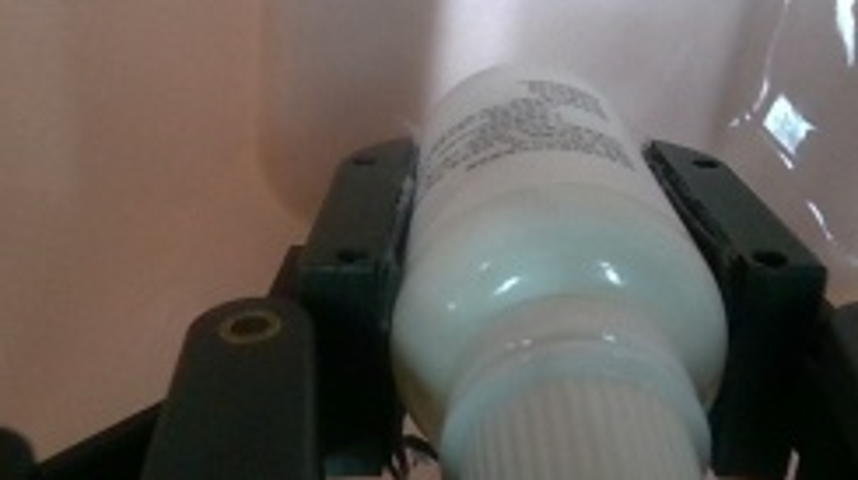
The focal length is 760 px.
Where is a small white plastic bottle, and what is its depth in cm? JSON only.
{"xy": [558, 331], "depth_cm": 6.7}
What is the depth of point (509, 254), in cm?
7.3
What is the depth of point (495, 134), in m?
0.089
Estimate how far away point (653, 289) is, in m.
0.072
